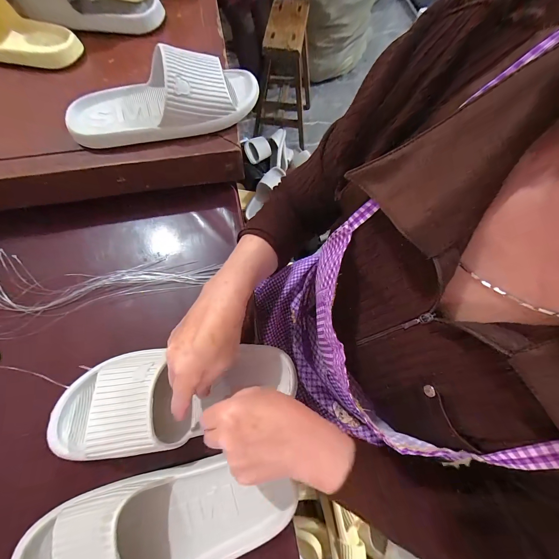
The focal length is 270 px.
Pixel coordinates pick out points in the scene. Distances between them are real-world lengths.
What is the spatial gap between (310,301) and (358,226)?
26.1 cm

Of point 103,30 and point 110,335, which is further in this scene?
point 103,30

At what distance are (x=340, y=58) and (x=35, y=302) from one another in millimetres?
2008

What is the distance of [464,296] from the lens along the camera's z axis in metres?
0.178

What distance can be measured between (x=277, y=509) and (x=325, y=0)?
1866 mm

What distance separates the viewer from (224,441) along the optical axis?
237 mm

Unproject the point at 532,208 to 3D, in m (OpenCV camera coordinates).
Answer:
(0.129, -0.036, 0.135)

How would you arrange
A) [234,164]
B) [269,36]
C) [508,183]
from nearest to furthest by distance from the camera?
1. [508,183]
2. [234,164]
3. [269,36]

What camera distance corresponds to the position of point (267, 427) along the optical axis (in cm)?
24.0

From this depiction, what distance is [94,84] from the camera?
0.473 meters

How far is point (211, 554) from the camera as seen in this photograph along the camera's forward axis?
0.916 feet

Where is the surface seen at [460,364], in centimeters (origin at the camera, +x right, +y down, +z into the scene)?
(12.9, 6.0, 19.0)

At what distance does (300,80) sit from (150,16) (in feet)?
4.283

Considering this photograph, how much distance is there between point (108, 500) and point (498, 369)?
366 mm

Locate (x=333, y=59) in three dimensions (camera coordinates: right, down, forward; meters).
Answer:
(0.324, -1.320, 1.595)

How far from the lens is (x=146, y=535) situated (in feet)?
0.896

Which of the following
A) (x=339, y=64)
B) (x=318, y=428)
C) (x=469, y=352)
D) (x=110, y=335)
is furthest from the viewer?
(x=339, y=64)

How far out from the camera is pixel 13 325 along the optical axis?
0.375 meters

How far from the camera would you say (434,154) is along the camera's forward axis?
0.164m

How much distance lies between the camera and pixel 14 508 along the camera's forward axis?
1.061ft

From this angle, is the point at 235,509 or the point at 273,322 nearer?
the point at 235,509

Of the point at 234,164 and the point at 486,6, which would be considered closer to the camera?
the point at 486,6

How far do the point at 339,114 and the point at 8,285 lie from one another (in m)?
1.946
